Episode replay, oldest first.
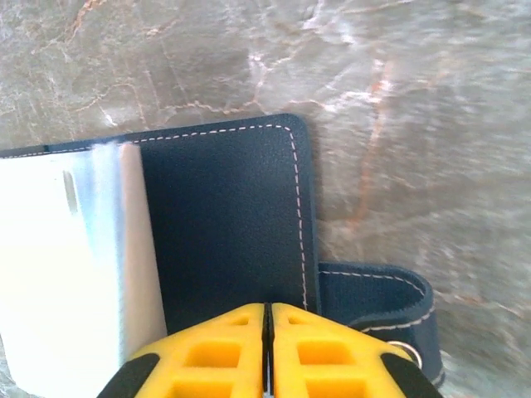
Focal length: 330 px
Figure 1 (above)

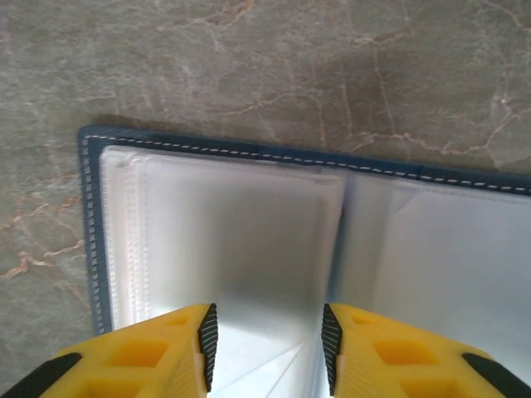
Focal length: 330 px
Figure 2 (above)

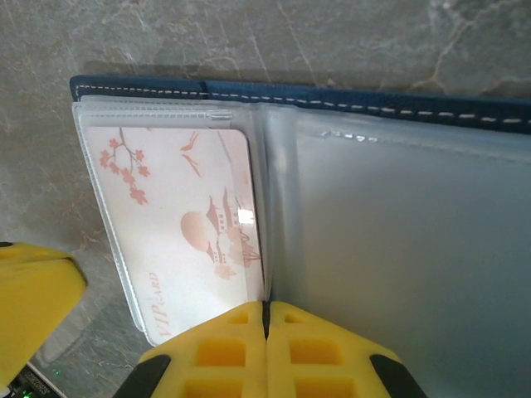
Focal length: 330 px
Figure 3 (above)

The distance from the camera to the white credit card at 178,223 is 9.6 cm.
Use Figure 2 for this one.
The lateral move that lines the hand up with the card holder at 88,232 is 6.6 cm to the left.
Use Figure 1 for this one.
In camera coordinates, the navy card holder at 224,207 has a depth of 9.7 cm.
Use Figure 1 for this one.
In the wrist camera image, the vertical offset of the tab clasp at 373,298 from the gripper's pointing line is 1.0 cm up.
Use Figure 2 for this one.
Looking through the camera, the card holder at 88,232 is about 11.7 cm away.
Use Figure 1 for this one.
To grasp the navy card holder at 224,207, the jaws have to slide left.
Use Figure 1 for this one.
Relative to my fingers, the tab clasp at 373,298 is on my right.
